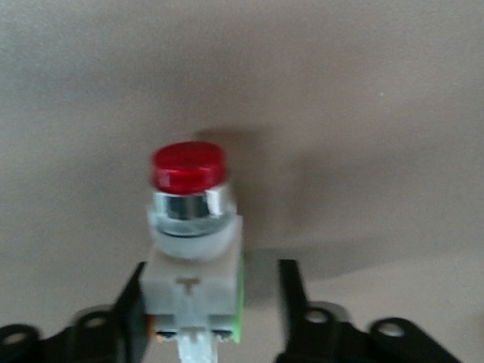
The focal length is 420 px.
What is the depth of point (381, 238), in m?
0.16
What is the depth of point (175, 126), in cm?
14.5
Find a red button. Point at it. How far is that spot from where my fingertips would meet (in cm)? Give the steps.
Where the fingertips would meet: pixel (219, 283), depth ≈ 16.4 cm
Red button: pixel (188, 167), depth ≈ 12.2 cm
Forward = object depth − fingertip depth = 12.2 − 16.4 = -4.2 cm
Right of the fingertips ≈ -0.6 cm
Down from the fingertips ≈ -5.0 cm
Total distance = √(forward² + right² + down²) = √((-4.2)² + (-0.6)² + (-5.0)²) = 6.6 cm
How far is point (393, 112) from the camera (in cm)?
13.8
